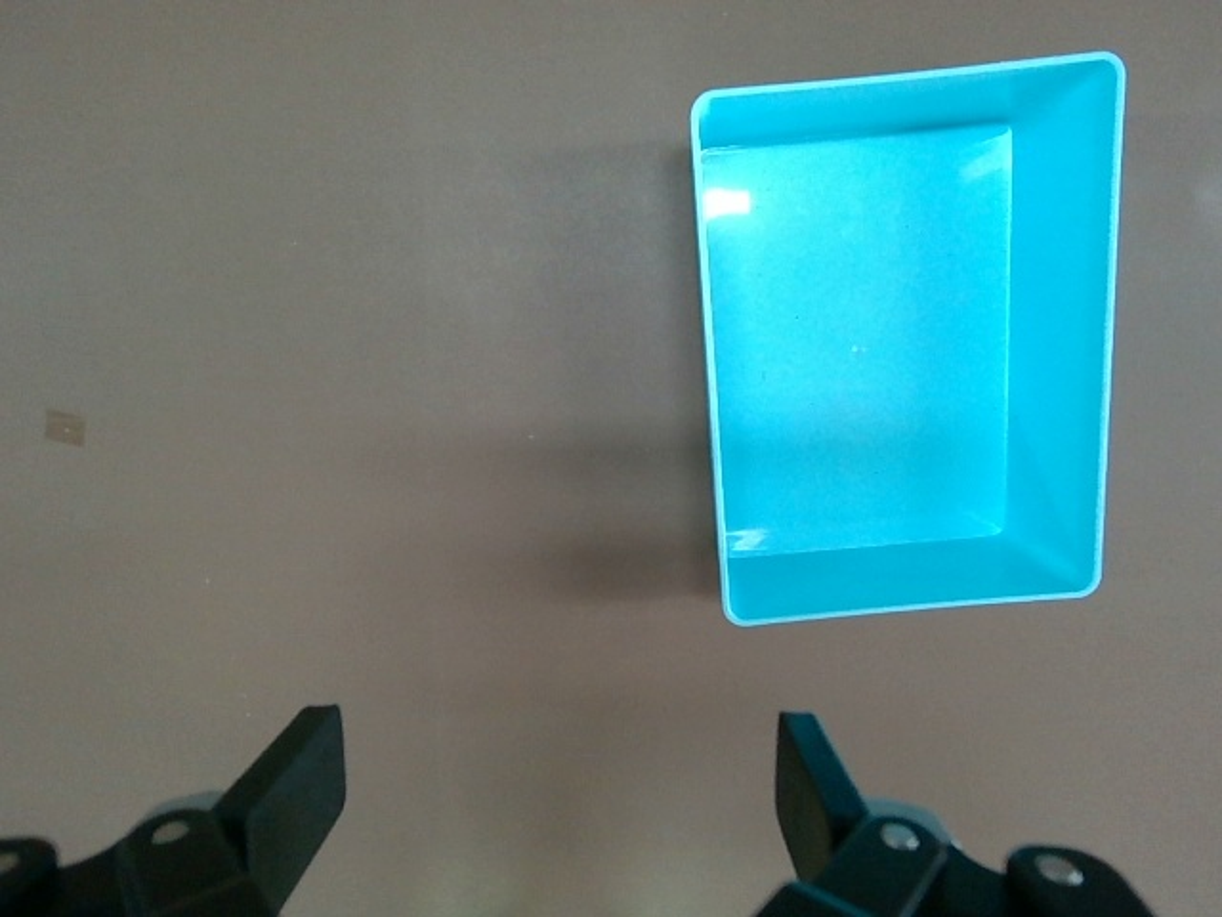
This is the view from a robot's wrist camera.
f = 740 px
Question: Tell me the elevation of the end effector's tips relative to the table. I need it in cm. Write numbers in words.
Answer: Thirty-nine centimetres.

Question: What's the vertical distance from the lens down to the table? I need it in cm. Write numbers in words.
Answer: Fifty-four centimetres.

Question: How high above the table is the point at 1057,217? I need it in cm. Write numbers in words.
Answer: Five centimetres.

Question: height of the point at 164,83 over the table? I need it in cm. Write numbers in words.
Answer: Zero centimetres.

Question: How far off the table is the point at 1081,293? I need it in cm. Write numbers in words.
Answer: Seven centimetres.

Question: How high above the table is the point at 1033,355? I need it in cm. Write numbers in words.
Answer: Three centimetres.

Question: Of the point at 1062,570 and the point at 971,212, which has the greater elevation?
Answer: The point at 1062,570.

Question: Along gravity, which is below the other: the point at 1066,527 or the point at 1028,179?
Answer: The point at 1028,179.

